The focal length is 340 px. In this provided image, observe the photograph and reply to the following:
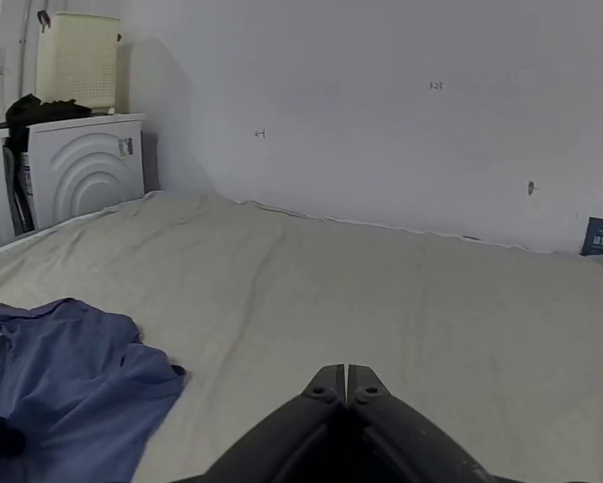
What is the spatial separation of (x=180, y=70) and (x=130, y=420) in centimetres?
144.1

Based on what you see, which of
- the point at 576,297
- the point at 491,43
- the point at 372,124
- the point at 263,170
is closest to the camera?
the point at 576,297

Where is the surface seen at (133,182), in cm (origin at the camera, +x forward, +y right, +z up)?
(141.7, -77.2, 25.5)

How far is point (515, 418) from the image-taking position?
1.026 ft

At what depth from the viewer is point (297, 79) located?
1102 millimetres

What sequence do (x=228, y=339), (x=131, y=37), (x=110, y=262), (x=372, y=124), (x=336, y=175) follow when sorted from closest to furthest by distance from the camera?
(x=228, y=339)
(x=110, y=262)
(x=372, y=124)
(x=336, y=175)
(x=131, y=37)

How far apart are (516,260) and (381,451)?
87.6 centimetres

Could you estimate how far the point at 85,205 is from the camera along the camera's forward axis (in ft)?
3.961

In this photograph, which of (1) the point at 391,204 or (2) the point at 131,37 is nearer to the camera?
(1) the point at 391,204

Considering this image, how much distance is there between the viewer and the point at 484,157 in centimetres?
89.7

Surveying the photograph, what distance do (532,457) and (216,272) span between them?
62.7 centimetres

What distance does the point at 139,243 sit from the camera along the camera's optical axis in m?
0.824

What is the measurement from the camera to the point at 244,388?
0.396m

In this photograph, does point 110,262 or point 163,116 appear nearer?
point 110,262

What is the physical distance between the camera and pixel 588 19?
1.953ft

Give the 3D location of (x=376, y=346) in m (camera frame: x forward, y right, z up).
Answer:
(0.469, 0.107, -0.154)

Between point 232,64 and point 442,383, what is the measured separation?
1291 mm

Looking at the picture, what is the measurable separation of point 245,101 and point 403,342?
1089 mm

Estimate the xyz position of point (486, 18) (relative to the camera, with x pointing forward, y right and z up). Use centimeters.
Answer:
(75.4, 53.4, 67.4)

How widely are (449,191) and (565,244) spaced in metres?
0.427

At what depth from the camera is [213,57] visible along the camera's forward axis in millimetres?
1242

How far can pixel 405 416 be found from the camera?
7.6 centimetres
